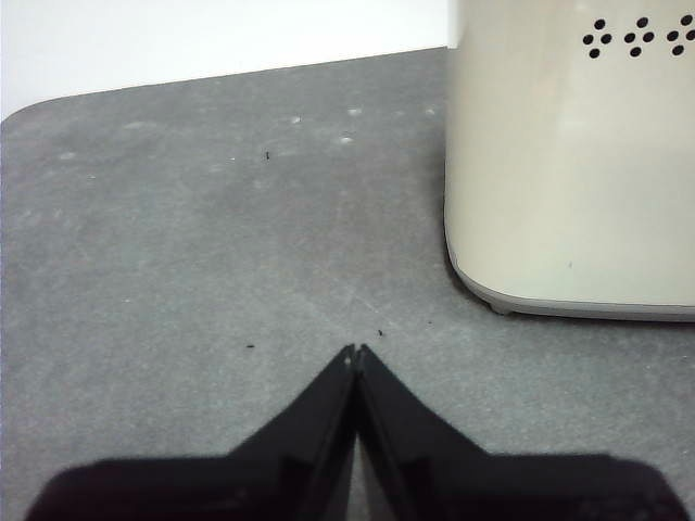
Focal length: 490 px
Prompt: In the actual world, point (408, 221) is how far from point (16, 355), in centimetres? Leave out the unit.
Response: 25.7

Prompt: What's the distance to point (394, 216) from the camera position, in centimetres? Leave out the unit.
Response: 35.9

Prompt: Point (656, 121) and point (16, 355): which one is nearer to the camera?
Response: point (656, 121)

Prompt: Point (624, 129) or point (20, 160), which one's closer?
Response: point (624, 129)

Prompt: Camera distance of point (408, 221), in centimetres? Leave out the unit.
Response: 35.2

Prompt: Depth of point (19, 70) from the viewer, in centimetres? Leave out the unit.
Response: 63.7

